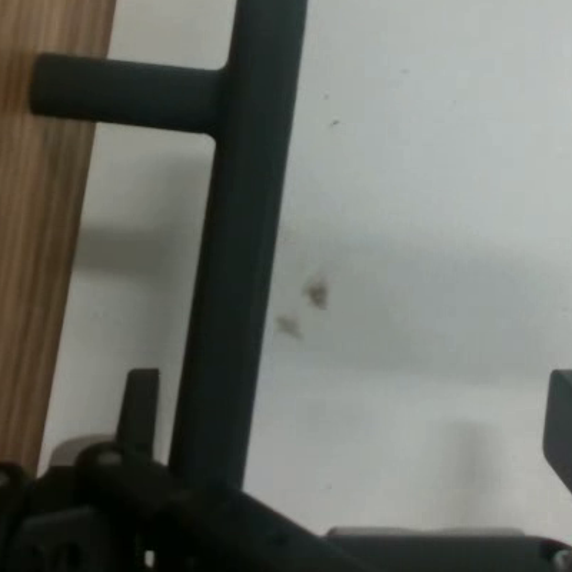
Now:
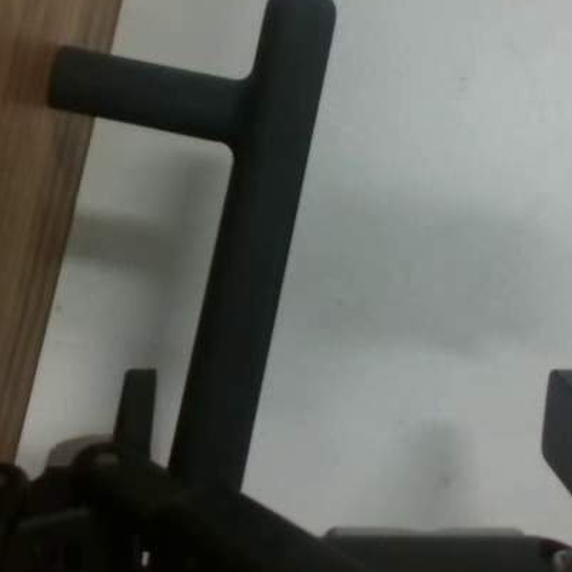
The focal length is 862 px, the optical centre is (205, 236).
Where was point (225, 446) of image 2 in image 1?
moved
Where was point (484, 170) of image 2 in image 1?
out of view
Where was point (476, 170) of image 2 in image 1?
out of view
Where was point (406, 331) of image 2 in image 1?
out of view
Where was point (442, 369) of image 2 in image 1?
out of view
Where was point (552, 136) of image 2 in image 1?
out of view
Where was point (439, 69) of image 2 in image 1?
out of view
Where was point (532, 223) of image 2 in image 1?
out of view
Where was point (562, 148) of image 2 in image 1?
out of view
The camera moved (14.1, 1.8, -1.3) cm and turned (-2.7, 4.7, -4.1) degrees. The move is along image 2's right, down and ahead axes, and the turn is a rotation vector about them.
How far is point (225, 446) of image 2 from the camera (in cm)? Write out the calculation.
Match in image 1: it moved, so can't triangulate
Depth: about 15.5 cm
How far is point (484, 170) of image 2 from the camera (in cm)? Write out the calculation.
Match in image 1: out of view, so can't triangulate
Depth: about 24.9 cm
